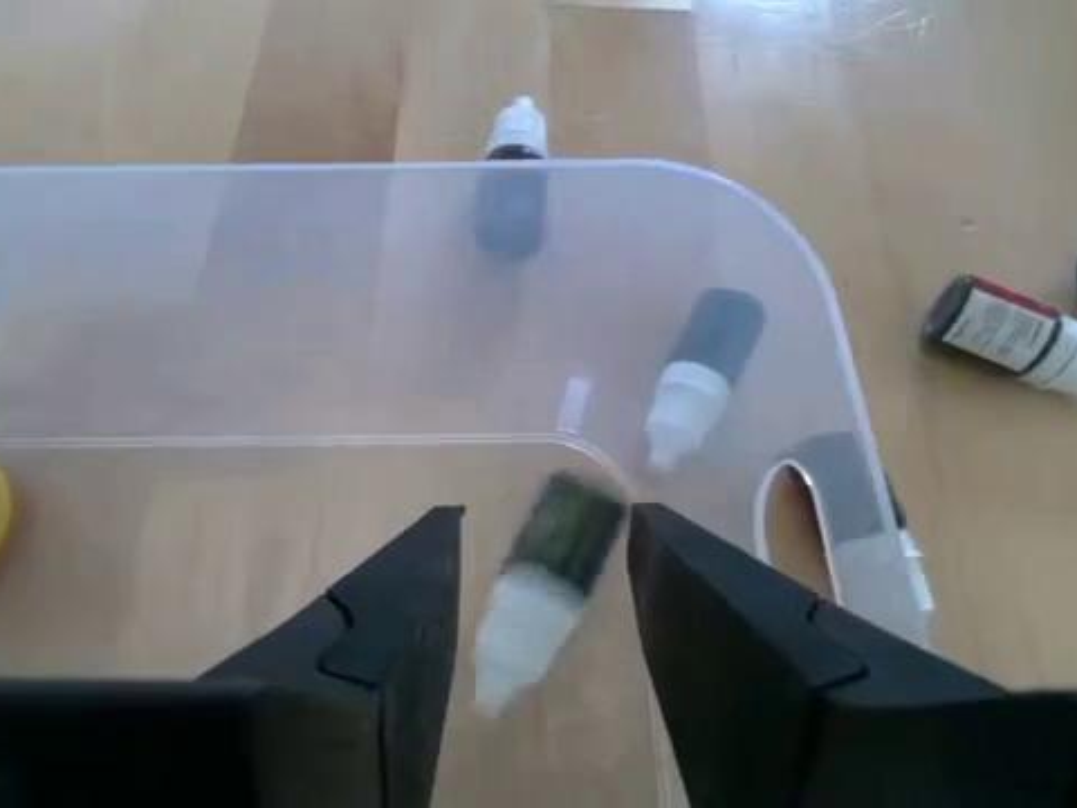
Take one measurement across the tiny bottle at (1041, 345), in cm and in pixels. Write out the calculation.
Actual size ≈ 1.9 cm
Endpoints: (1027, 383), (1056, 308)
Size in the image = sqrt((1056 - 1027)^2 + (383 - 308)^2) = 80 px
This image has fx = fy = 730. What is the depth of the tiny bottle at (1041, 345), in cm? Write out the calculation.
Distance from the camera = focal length * actual size / size in the image = 730 * 1.9 / 80 = 17.3 cm
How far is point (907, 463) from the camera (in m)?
0.17
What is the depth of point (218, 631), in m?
0.16
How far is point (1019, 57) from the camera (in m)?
0.23
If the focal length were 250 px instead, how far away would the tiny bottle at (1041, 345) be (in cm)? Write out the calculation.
Distance from the camera = focal length * actual size / size in the image = 250 * 1.9 / 80 = 5.9 cm
